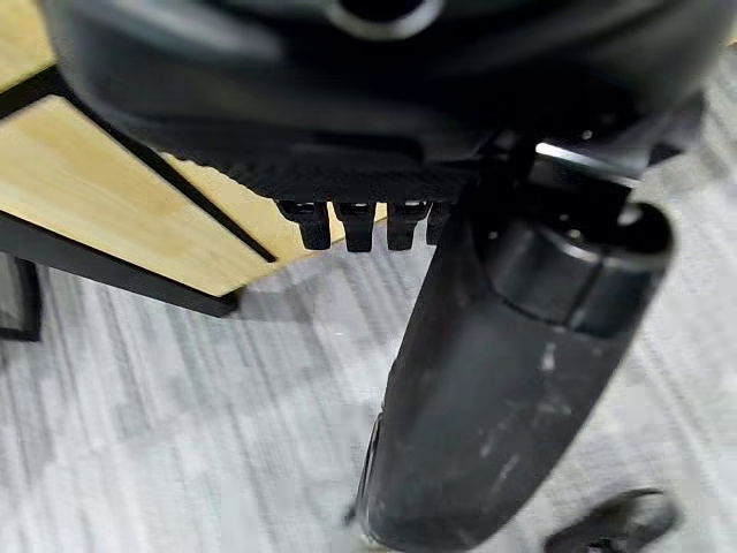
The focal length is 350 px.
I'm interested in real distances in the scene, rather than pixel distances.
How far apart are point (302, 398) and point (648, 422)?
55.8 centimetres

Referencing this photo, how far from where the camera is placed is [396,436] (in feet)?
0.258

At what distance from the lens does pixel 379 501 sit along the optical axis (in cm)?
9.1

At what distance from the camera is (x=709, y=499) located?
516 mm

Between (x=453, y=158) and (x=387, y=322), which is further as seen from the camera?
(x=387, y=322)

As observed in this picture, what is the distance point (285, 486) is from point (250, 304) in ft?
1.047

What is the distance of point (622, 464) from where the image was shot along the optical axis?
536mm

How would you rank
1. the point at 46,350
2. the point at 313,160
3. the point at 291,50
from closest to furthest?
the point at 291,50 → the point at 313,160 → the point at 46,350

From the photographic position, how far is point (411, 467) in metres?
0.079

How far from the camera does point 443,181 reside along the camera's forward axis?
0.073 m

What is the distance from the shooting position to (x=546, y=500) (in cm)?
53.7

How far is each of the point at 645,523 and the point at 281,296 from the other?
0.670 metres

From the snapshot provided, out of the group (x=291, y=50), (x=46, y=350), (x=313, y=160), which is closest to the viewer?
(x=291, y=50)

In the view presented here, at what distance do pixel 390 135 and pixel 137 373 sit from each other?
798 mm

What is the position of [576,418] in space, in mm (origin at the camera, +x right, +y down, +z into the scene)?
(34, 23, 63)

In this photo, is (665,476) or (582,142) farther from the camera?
(665,476)

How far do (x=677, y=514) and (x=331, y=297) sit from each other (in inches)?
24.61

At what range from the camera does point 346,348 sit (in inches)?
24.27

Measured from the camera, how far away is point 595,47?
1.58 inches

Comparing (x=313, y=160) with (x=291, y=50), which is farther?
(x=313, y=160)

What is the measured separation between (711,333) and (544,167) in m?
0.712

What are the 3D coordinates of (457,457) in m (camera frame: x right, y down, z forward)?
(0.015, 0.035, 0.072)

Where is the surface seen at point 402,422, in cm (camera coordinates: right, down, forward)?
(0.4, 2.9, 7.6)
